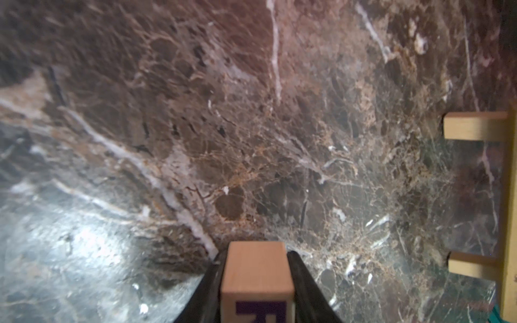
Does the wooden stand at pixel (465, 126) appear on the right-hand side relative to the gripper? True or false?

True

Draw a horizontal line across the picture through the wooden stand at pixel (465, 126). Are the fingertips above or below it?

Below

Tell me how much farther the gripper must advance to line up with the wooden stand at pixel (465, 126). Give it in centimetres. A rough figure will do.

9 cm

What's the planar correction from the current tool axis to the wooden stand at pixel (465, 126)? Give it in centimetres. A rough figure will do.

Right: 18 cm and up: 4 cm

